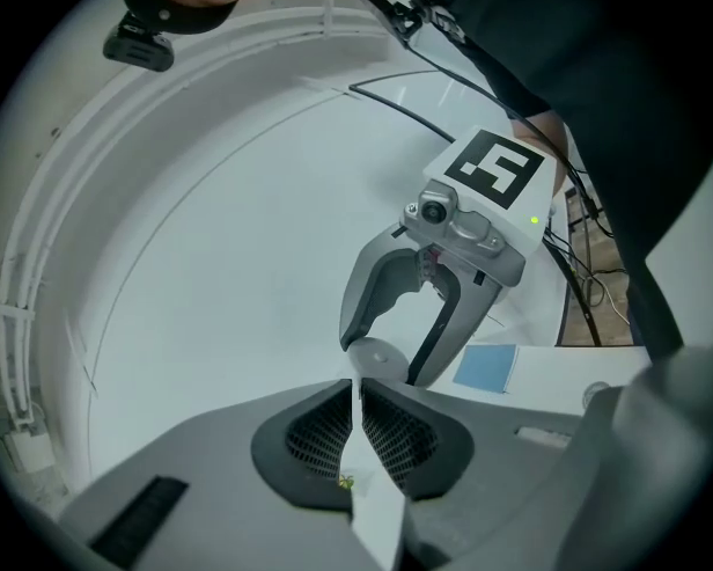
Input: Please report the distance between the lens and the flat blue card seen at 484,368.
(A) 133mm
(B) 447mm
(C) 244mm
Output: B
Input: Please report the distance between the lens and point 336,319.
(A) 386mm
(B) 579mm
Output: B
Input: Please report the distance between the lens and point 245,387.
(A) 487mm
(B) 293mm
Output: A
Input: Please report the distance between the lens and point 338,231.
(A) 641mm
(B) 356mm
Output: A
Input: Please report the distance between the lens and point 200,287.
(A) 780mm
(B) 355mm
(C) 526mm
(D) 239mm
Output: C
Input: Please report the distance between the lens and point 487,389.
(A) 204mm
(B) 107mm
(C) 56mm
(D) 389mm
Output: D
